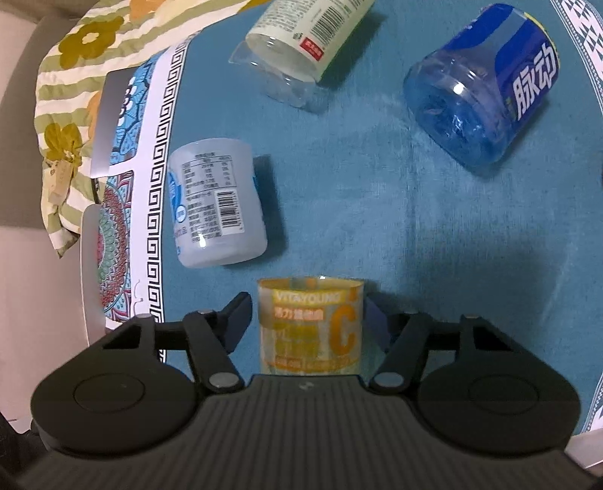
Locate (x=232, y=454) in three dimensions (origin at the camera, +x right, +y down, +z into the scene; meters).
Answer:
(-0.012, 0.037, 0.035)

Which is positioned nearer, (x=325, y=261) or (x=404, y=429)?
(x=404, y=429)

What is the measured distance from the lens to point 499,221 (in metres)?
0.140

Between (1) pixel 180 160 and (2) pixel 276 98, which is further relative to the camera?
(2) pixel 276 98

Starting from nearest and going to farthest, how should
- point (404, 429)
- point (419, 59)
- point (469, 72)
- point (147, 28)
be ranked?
point (404, 429)
point (469, 72)
point (419, 59)
point (147, 28)

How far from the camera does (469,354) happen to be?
0.061 meters

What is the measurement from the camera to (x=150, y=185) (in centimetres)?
26.3

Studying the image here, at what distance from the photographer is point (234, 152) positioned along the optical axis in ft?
0.557

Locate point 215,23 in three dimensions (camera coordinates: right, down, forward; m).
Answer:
(-0.106, -0.246, 0.254)

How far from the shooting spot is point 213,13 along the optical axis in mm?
512

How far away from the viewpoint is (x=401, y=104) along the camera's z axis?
0.166 m

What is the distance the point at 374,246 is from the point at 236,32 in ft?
0.825

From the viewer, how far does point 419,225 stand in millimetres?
161

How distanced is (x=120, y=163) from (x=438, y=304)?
1.210 ft

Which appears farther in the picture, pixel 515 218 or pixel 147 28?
pixel 147 28

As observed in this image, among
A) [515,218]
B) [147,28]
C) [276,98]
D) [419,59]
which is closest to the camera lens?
[515,218]

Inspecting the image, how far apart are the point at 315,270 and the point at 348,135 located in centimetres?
9.3

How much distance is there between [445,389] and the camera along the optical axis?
49mm

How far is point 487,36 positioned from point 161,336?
0.628 ft

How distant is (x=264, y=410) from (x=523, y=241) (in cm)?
16.7

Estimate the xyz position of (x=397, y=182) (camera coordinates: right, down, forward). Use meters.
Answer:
(0.058, -0.031, 0.167)

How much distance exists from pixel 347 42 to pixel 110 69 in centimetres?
96.0

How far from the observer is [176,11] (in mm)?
576
